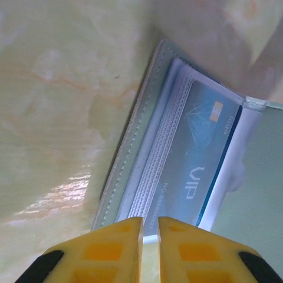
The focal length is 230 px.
> Order the blue credit card at <201, 153> and the spot at <274, 42> by distance to the camera: which is closest?
The blue credit card at <201, 153>
> Could you estimate how far the spot at <205, 14> is from the camera? (in mm) A rough figure will do.
124 millimeters
> What is the distance between the camera and the spot at <210, 61>? (in mm) A rough figure will do.
136 millimeters
> What's the depth of the spot at <35, 240> in this frame? (in mm) A rough figure will do.
106 millimeters
